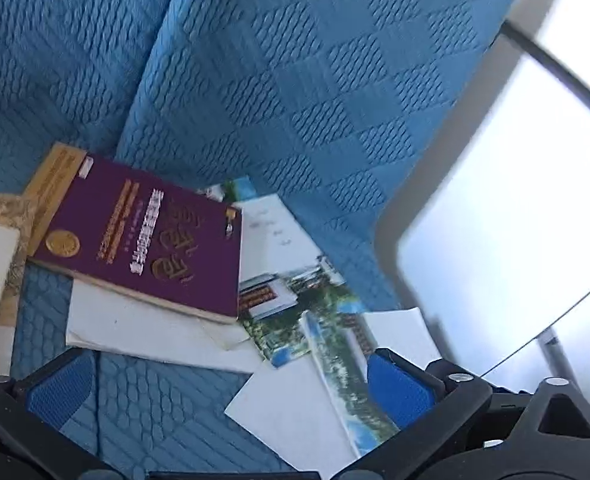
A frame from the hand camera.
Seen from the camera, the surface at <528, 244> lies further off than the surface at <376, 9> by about 10.2 cm.
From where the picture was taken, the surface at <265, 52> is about 40.8 cm away.
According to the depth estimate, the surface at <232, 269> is 43.9 cm from the camera.
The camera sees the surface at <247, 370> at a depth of 37.7 cm.
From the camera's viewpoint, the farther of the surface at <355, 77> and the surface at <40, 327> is the surface at <355, 77>.
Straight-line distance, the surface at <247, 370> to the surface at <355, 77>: 31.6 cm.
